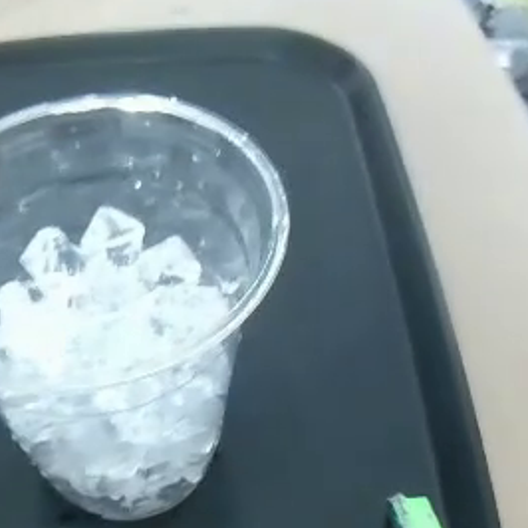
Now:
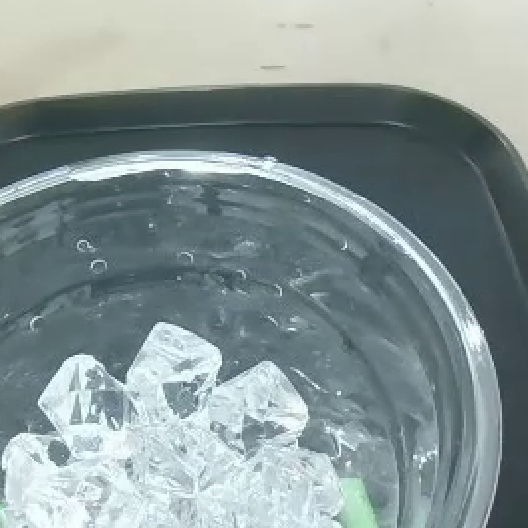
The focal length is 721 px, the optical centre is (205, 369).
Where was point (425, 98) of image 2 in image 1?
[305, 37]
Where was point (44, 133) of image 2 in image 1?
out of view
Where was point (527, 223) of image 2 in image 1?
[379, 137]
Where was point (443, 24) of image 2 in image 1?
out of view
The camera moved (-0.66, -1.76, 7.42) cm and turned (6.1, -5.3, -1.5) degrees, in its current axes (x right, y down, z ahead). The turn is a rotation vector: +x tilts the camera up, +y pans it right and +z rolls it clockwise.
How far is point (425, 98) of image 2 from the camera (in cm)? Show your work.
Match in image 1: (305, 37)
Lens distortion: too large to triangulate
Depth ≈ 30.4 cm
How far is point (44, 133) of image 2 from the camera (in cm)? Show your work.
Match in image 1: out of view, so can't triangulate
Depth ≈ 33.3 cm
